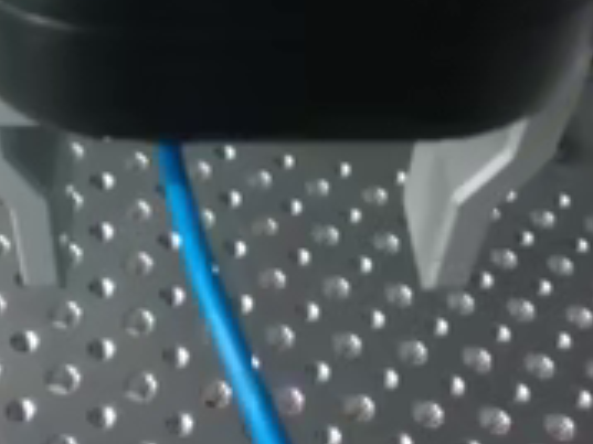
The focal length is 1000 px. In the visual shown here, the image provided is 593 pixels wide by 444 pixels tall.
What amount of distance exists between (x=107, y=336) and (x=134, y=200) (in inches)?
1.95

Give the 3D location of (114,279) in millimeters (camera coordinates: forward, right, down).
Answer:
(273, -50, 16)

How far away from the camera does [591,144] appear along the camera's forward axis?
38.7cm

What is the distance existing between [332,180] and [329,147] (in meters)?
0.01

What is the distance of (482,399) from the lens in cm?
29.0

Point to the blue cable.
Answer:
(243,369)

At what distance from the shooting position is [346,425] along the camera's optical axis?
268mm

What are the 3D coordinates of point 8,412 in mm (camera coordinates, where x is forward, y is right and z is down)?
(239, -70, 47)

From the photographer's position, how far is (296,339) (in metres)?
0.28

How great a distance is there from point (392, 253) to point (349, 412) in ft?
0.19

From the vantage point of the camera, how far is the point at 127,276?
275 mm

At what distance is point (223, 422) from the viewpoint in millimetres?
256

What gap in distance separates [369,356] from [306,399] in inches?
1.03

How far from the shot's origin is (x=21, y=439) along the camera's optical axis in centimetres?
23.3

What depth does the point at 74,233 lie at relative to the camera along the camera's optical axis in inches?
10.94
